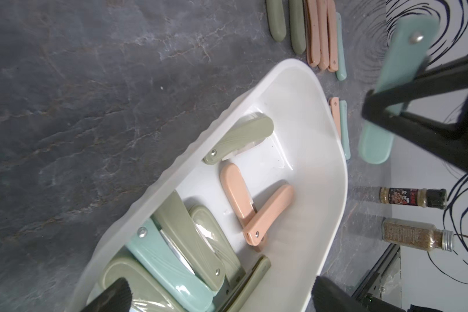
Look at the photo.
Input: tool tip to the storage box @ (314,168), distance please
Reply in plain English.
Output: The storage box @ (314,168) is located 190 millimeters from the end effector's fingertips.
